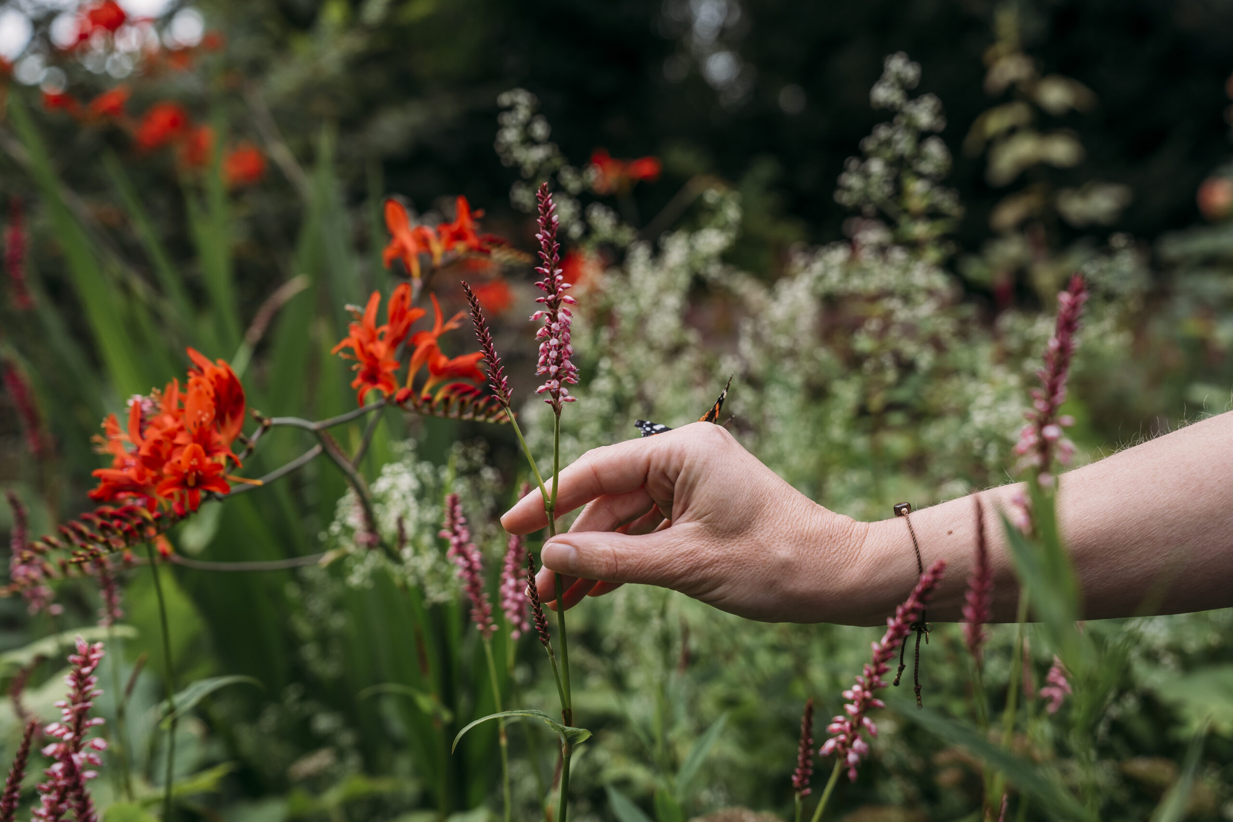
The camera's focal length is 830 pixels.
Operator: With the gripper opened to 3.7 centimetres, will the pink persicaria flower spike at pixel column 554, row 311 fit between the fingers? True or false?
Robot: True
